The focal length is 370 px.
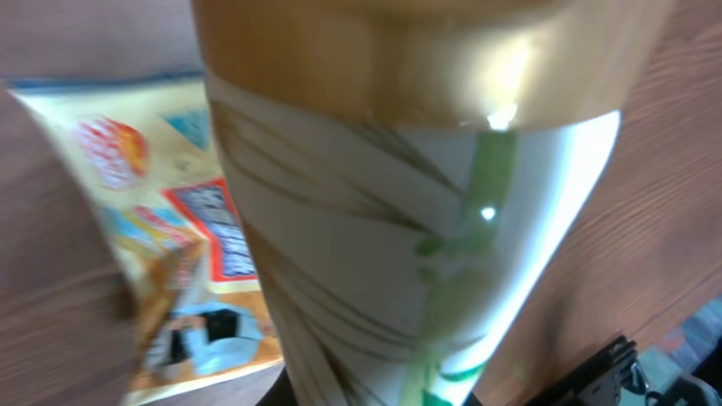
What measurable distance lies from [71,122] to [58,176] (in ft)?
0.117

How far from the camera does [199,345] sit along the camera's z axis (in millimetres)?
282

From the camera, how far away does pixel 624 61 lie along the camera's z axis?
417 millimetres

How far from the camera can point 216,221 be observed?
26.9 centimetres

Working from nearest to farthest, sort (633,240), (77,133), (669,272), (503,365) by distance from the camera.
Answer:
(77,133)
(503,365)
(633,240)
(669,272)

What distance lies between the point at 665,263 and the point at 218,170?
2.036 ft

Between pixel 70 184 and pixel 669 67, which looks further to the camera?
pixel 669 67

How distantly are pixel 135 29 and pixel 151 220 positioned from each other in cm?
12.5

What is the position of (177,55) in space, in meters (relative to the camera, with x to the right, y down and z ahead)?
(-0.123, -0.099, 0.243)

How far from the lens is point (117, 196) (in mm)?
245

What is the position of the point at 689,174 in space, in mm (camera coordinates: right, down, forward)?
(463, -42, 513)

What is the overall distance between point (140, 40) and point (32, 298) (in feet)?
0.599

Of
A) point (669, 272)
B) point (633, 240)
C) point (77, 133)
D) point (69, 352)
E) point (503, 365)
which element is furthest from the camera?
point (669, 272)

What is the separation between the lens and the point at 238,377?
11.93 inches

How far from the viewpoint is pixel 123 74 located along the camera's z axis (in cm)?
23.3

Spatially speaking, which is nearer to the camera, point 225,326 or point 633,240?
point 225,326

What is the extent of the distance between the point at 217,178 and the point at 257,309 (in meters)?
0.107

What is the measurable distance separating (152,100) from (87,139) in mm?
47

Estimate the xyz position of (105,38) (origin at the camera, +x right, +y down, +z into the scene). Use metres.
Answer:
(-0.160, -0.103, 0.226)

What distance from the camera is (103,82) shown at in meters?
0.230

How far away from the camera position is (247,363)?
300mm

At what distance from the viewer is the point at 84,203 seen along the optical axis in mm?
238
